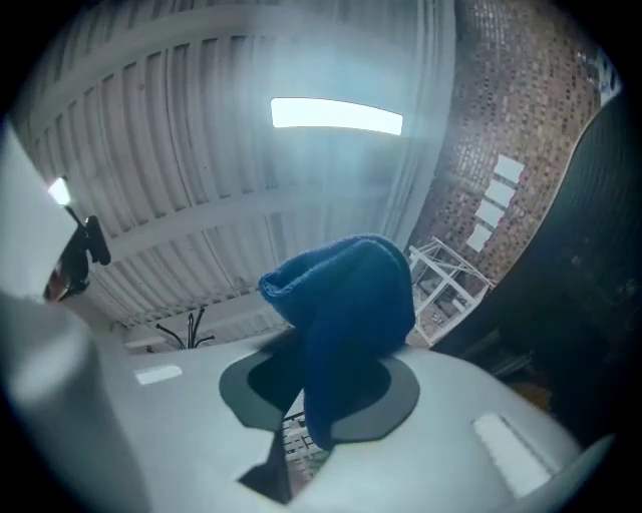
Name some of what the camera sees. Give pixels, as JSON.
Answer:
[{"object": "blue cloth", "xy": [351, 315]}]

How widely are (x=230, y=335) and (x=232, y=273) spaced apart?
199.7cm

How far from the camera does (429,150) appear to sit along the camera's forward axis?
148.4 centimetres

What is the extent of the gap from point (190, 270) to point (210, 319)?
93.5 centimetres

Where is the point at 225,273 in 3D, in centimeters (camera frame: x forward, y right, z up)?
(192.7, -138.9, -26.2)

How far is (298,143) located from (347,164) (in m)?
0.665

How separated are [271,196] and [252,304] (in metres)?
1.761

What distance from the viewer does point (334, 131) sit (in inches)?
53.81

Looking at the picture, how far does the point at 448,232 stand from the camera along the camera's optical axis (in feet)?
5.516

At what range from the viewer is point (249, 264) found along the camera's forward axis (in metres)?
2.031

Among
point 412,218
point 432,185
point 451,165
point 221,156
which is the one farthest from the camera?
point 412,218

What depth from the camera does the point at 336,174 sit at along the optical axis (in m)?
1.731

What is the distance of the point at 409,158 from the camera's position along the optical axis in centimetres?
153.4

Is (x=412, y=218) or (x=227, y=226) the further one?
(x=412, y=218)

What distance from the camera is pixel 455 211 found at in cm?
150.5

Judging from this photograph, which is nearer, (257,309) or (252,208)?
(252,208)

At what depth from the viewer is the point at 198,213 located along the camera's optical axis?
3.818 ft

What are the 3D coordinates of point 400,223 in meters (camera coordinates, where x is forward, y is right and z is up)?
(2.402, 1.338, 0.530)
